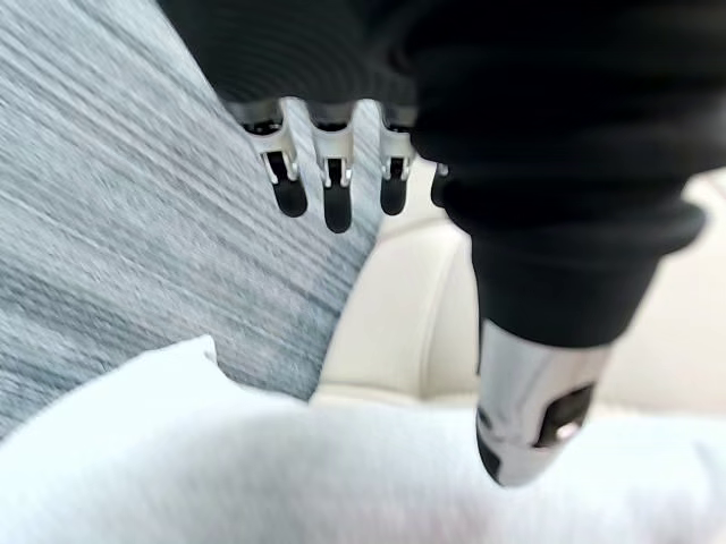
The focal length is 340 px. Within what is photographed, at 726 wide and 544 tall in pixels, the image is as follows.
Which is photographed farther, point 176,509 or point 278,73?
point 176,509

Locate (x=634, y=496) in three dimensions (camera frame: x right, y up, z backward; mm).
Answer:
(93, -77, -122)

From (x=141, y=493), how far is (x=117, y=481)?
0.038 ft

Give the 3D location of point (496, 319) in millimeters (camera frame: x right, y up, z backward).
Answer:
(24, -7, -66)

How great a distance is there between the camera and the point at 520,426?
7.3 cm

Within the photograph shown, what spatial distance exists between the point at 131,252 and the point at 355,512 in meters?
0.32

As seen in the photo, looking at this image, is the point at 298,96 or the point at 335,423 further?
the point at 335,423

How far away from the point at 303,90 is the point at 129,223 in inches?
13.53

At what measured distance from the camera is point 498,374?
71 millimetres

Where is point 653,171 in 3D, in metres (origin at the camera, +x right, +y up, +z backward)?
(0.036, 0.014, -0.045)

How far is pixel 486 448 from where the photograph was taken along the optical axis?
0.279 ft

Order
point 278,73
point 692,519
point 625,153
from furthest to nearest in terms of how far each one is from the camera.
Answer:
point 692,519 → point 278,73 → point 625,153

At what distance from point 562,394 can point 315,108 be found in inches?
4.51

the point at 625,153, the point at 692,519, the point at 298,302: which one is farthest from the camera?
the point at 298,302

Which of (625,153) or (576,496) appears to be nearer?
(625,153)

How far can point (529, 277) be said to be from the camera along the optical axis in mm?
56

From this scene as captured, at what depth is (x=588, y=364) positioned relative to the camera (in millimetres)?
62

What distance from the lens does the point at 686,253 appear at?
0.17 meters

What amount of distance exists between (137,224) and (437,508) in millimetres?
358

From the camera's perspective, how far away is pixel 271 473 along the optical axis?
0.13 m

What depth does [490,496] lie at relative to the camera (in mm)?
129

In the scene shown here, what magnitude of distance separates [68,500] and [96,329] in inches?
8.81

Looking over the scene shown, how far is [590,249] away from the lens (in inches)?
1.96
